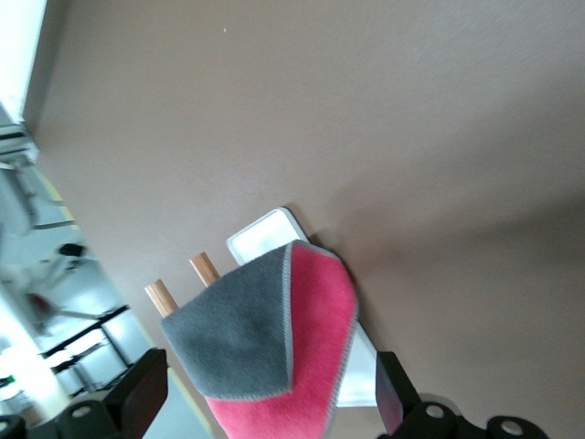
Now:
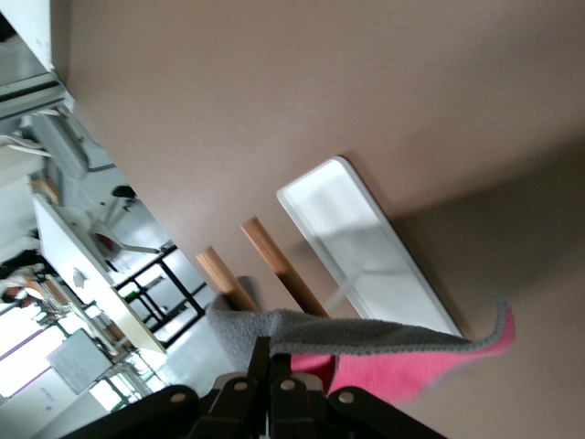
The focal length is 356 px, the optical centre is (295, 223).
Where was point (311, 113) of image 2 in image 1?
[260, 170]
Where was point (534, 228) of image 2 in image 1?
[437, 268]
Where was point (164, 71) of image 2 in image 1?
[132, 129]
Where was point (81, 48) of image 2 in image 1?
[56, 105]
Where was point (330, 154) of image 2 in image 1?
[275, 205]
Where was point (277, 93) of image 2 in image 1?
[232, 152]
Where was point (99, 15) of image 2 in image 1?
[79, 78]
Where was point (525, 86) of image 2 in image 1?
[418, 153]
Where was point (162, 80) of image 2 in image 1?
[130, 136]
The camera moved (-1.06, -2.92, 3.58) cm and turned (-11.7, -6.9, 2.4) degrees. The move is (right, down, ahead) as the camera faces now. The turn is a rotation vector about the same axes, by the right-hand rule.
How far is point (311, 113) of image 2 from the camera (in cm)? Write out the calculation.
Same point in image 1: (260, 170)
Lens distortion: small
Corrected for the turn = (260, 170) rotated by (11.7, 6.9, -2.4) degrees = (299, 93)
Shift in y = 93 - 113 = -20 px
Pixels from centre = 93 - 223 = -130 px
Depth = (focal length · move down - pixels from centre · move ahead) / shift = (356 · (-2.92) - (-130) · 3.58) / (-20) = (-1039.52 - (-465.4)) / (-20) = -574.12 / (-20) = 28.7 cm
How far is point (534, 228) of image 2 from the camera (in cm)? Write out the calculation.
Same point in image 1: (437, 268)
Lens distortion: small
Corrected for the turn = (437, 268) rotated by (11.7, 6.9, -2.4) degrees = (489, 188)
Shift in x = 489 - 534 = -45 px
Pixels from centre = 489 - 295 = 194 px
Depth = (focal length · move right - pixels from centre · move ahead) / shift = (356 · (-1.06) - 194 · 3.58) / (-45) = (-377.36 - 694.52) / (-45) = -1071.88 / (-45) = 23.8 cm
